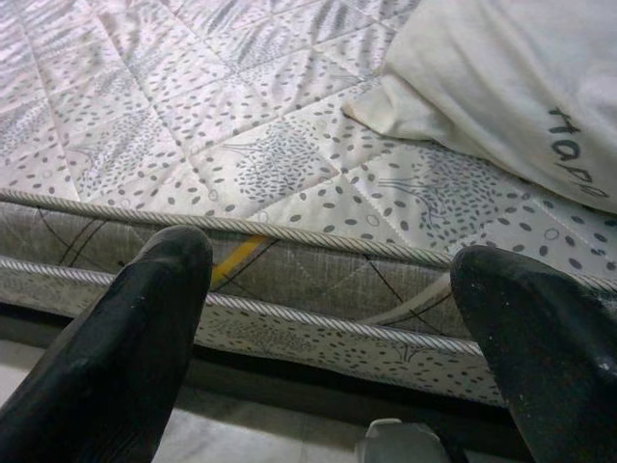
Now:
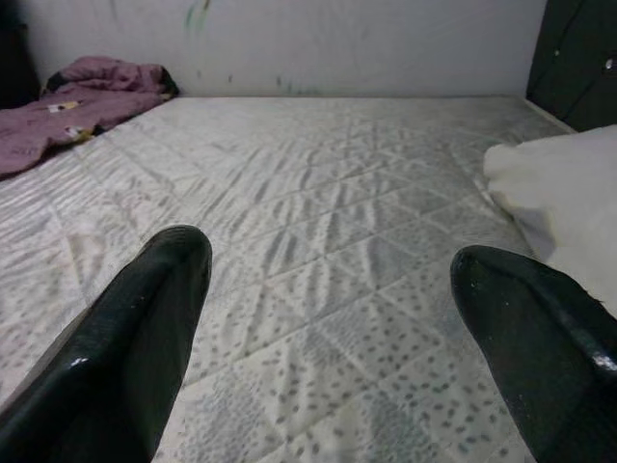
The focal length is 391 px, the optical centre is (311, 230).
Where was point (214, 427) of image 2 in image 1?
[270, 162]
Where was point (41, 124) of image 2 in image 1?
out of view
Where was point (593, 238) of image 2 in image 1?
out of view
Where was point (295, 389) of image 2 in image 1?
[349, 133]
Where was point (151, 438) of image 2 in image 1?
on the gripper
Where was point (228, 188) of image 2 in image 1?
out of view
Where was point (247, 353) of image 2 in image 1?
[298, 106]
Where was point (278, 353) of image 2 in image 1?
[330, 105]
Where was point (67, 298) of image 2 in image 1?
[111, 67]
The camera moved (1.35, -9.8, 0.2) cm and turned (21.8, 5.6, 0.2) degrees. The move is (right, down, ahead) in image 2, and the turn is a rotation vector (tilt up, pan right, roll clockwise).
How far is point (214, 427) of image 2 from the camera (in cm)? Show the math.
Same point in image 1: (270, 162)
Lens distortion: small
Without the rotation = (270, 162) rotated by (-21.8, -5.6, -0.2) degrees = (230, 313)
Disparity in y = 313 - 427 = -114 px
Pixels from centre = 313 - 230 = 83 px
Depth = (focal length * move down - pixels from centre * move ahead) / disparity = (391 * (-9.8) - 83 * 0.2) / (-114) = (-3831.8 - 16.6) / (-114) = -3848.4 / (-114) = 33.8 cm
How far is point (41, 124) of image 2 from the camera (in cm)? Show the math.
Same point in image 1: out of view, so can't triangulate
Depth: about 111.1 cm
